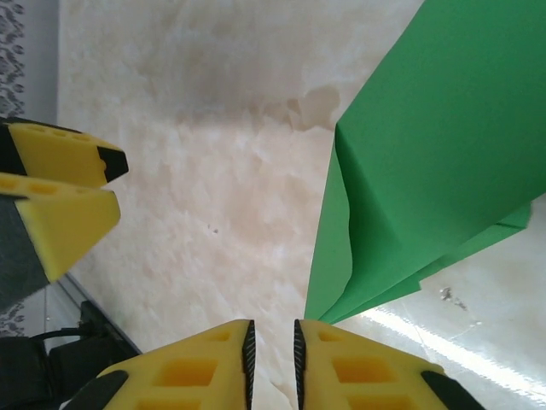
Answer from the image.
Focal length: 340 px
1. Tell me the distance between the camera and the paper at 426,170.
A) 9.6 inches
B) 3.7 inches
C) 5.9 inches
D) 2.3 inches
C
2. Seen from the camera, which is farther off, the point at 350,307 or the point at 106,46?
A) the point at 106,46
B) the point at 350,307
A
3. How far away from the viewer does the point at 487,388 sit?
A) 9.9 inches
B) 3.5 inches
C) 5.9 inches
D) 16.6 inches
C
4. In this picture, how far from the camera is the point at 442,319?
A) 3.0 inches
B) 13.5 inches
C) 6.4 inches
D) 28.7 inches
C
